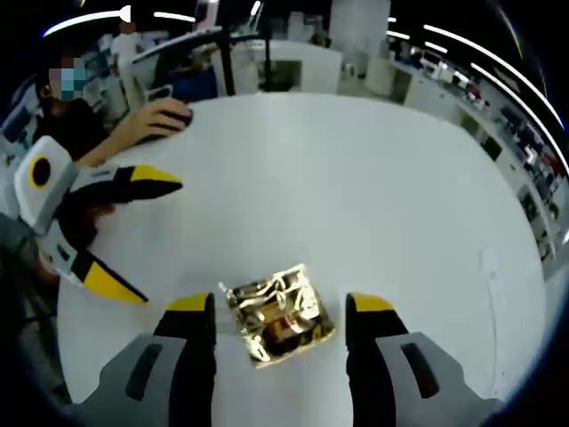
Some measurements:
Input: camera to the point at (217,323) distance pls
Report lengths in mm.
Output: 118 mm
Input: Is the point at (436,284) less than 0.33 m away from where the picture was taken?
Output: yep
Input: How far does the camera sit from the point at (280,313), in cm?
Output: 12.5 cm
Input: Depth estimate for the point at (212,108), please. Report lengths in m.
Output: 0.314 m
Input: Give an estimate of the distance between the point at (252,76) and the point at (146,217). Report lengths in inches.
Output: 62.8 in
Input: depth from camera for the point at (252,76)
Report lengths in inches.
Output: 49.8 in
